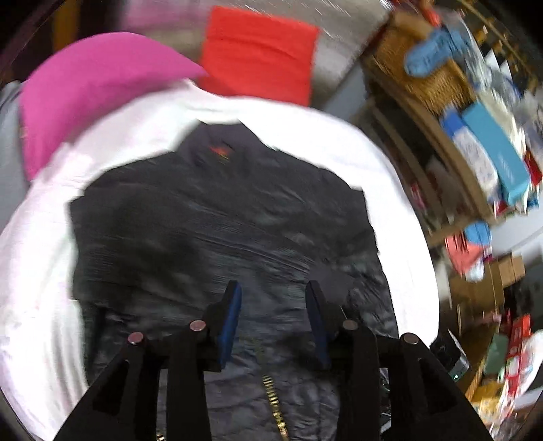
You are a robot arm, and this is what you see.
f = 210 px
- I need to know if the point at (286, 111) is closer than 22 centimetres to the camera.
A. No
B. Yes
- A. No
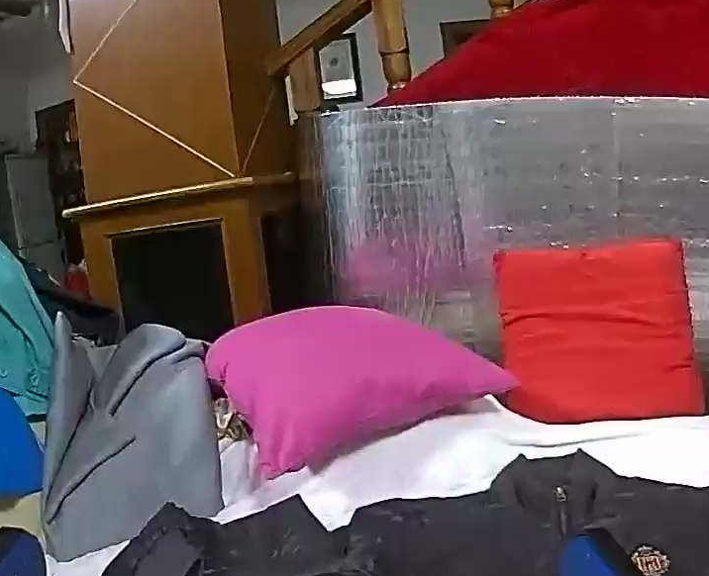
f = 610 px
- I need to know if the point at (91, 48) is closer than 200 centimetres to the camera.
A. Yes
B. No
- A. Yes
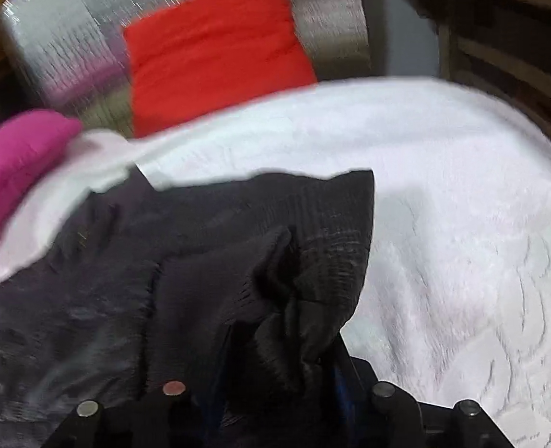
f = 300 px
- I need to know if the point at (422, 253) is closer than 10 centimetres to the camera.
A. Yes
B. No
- B. No
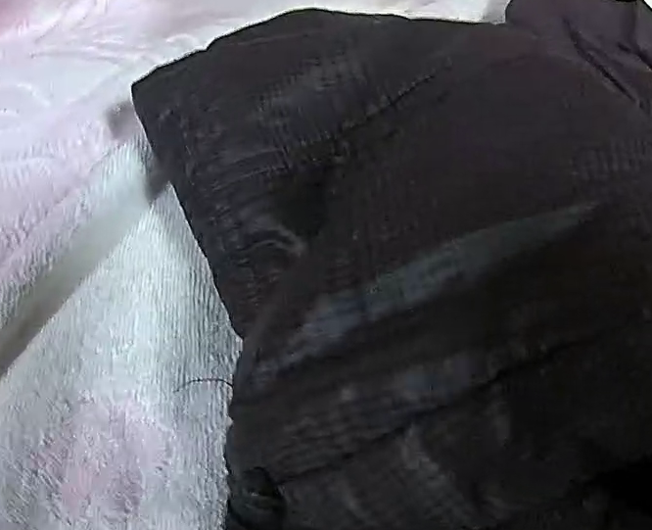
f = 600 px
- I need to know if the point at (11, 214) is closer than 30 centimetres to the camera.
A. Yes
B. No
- A. Yes
